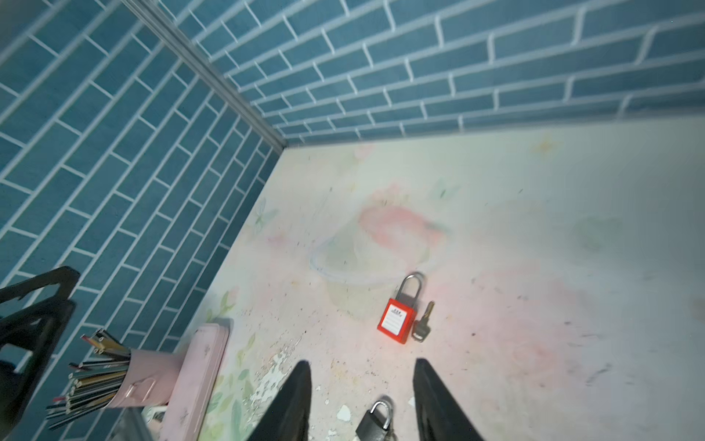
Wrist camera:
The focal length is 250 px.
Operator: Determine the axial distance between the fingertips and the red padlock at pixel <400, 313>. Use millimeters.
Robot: 195 mm
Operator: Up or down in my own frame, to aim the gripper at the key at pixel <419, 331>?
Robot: down
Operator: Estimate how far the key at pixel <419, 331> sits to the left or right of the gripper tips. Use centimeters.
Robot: right by 8.6 cm
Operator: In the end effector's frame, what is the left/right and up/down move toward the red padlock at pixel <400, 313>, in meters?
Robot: right by 0.060 m, then down by 0.160 m
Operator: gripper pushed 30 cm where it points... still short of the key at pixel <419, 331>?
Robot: nope
